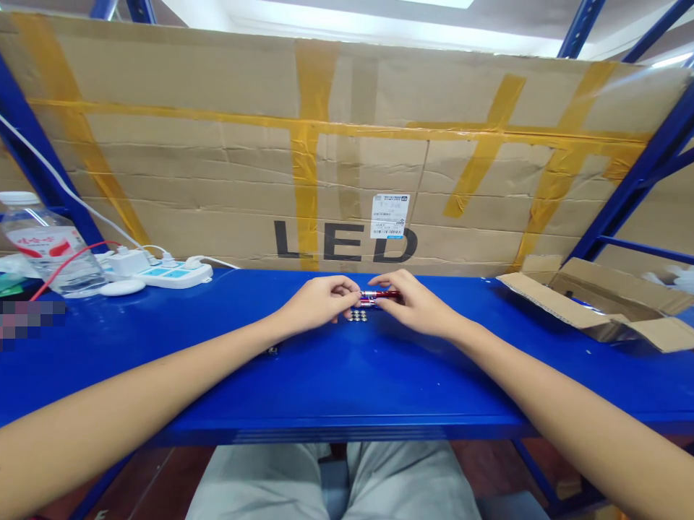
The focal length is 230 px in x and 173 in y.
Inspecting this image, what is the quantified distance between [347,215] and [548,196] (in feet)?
1.43

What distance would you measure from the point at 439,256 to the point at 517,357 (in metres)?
0.35

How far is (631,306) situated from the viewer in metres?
0.40

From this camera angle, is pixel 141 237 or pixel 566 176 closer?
pixel 566 176

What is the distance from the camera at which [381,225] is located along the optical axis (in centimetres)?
50.9

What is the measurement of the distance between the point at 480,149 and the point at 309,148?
31.8cm

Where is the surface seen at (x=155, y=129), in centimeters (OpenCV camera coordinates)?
(-32.5, -29.4, 40.8)

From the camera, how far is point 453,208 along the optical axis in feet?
1.57

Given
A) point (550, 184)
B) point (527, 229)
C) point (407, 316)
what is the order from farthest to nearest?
point (527, 229), point (550, 184), point (407, 316)

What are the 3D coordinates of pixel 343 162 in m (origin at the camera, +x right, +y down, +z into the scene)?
(-0.005, -0.244, 0.436)

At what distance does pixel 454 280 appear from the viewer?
0.62 metres

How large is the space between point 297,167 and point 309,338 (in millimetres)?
405

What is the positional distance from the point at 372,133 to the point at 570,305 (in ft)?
1.76

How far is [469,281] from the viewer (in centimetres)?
60.0

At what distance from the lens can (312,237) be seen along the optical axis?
536 millimetres

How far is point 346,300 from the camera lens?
0.993 feet

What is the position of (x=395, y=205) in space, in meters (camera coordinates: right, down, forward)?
(0.104, -0.152, 0.481)

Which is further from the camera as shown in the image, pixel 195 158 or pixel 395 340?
pixel 195 158

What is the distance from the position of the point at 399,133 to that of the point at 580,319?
0.51 m

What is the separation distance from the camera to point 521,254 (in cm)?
55.1

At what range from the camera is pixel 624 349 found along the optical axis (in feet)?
1.09

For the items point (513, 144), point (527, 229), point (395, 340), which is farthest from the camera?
point (527, 229)

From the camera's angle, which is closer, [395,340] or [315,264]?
[395,340]
